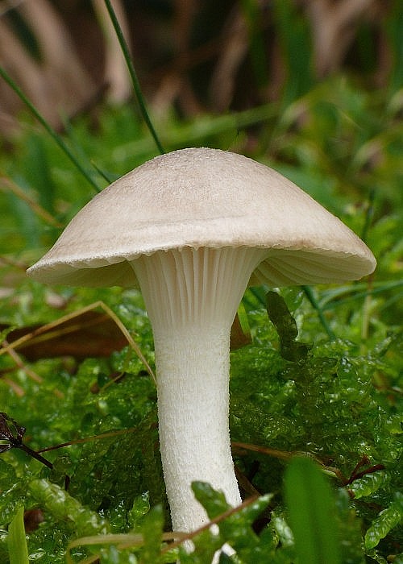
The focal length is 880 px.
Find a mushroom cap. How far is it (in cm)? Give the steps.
Location: (204, 221)
Opposite edges: (68, 226), (371, 252)
Apparent span = sqrt((371 - 68)^2 + (252 - 226)^2) = 304 px
Real span: about 4.0 cm
Distance from the camera = focal length * real span / apparent span = 880 * 4.0 / 304 = 11.6 cm
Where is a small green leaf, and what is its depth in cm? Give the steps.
Location: (285, 328)
Opposite edges: (270, 292), (298, 359)
Apparent span = sqrt((298 - 270)^2 + (359 - 292)^2) = 73 px
Real span: about 1.2 cm
Distance from the camera = focal length * real span / apparent span = 880 * 1.2 / 73 = 14.5 cm
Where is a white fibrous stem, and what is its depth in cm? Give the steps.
Location: (195, 366)
Opposite edges: (190, 530), (195, 250)
Apparent span = sqrt((195 - 190)^2 + (530 - 250)^2) = 280 px
Real span: about 4.1 cm
Distance from the camera = focal length * real span / apparent span = 880 * 4.1 / 280 = 12.9 cm
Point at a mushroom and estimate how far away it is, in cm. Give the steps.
Location: (201, 284)
Opposite edges: (176, 528), (211, 151)
Apparent span = sqrt((211 - 176)^2 + (528 - 151)^2) = 379 px
Real span: about 5.5 cm
Distance from the camera = focal length * real span / apparent span = 880 * 5.5 / 379 = 12.8 cm
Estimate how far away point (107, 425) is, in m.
0.15
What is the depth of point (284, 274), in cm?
14.9
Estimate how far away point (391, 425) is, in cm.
13.6
